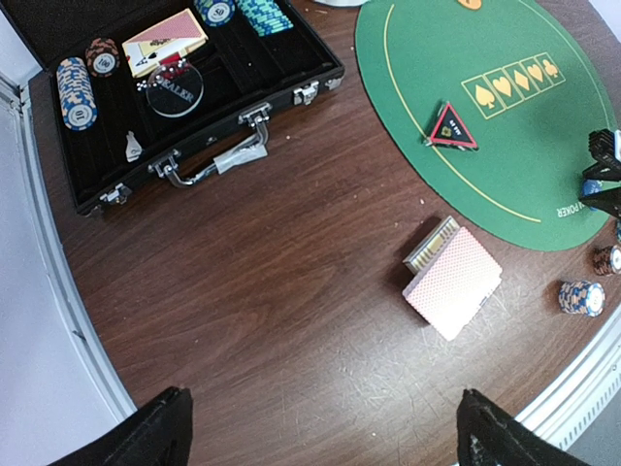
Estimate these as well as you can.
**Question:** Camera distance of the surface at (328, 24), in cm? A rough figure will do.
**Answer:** Estimated at 34 centimetres.

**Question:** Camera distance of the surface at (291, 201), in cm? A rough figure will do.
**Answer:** Estimated at 31 centimetres.

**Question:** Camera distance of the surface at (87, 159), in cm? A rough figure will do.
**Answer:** Estimated at 28 centimetres.

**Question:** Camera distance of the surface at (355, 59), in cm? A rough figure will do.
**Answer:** Estimated at 34 centimetres.

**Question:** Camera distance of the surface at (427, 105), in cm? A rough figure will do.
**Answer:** Estimated at 34 centimetres.

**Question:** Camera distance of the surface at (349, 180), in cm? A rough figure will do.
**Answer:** Estimated at 32 centimetres.

